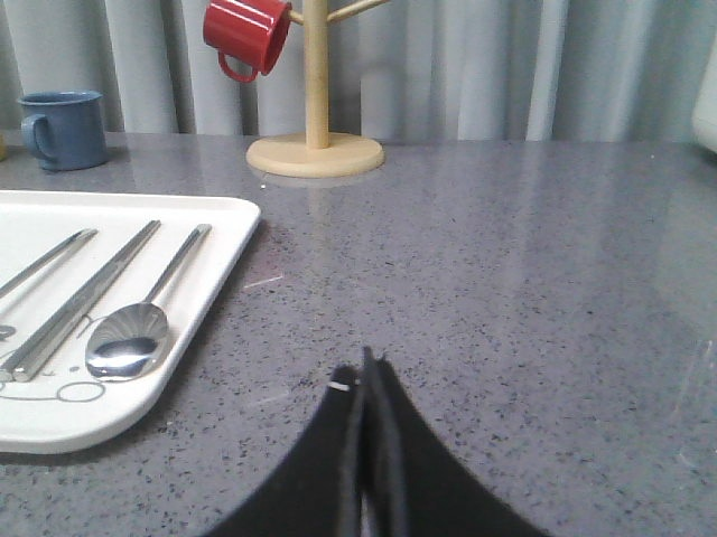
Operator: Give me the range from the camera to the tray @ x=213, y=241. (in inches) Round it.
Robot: 16 inches
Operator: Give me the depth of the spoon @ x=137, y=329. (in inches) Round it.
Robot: 11 inches
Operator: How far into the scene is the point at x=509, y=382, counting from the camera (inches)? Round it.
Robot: 10 inches
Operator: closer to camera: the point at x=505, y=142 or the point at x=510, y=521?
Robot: The point at x=510, y=521
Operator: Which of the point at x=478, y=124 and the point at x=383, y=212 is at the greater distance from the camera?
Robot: The point at x=478, y=124
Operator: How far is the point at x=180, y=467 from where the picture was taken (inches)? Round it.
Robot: 8 inches
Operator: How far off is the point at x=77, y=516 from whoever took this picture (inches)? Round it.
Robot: 7 inches
